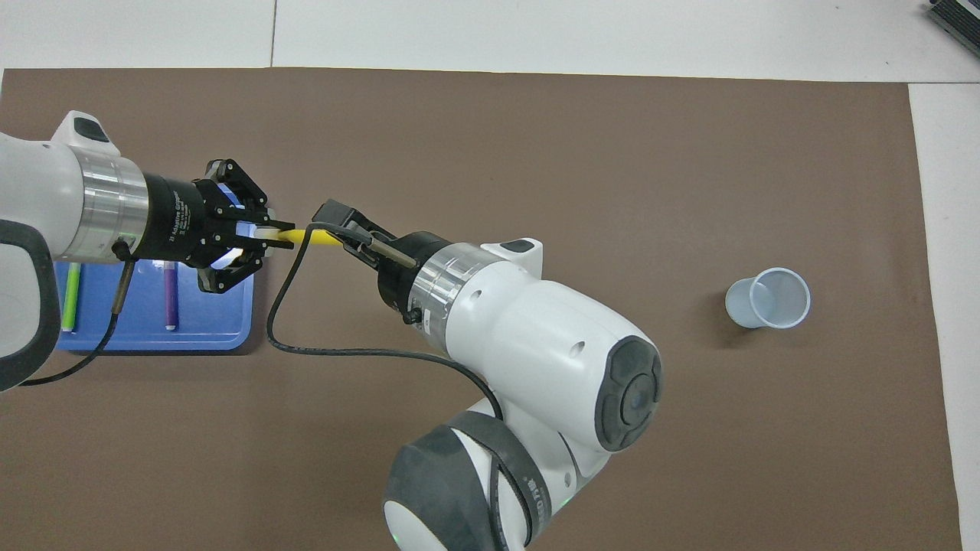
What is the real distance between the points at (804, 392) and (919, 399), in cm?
18.7
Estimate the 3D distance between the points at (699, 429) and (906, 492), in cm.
34.6
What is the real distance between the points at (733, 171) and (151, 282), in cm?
100.2
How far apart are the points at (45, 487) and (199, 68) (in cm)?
73.0
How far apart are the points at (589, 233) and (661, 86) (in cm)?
30.0
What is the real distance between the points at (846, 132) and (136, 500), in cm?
133.3
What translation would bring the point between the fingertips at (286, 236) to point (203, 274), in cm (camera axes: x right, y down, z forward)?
-4.5, 4.4, -9.2
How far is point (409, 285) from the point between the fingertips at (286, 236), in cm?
26.2
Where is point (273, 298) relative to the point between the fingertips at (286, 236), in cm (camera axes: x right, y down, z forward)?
-12.4, 8.2, 26.3
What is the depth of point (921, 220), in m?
0.897
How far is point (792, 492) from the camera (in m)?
0.838
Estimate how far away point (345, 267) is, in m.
0.885
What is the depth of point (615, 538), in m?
0.823
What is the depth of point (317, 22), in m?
0.937
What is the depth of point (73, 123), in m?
0.424
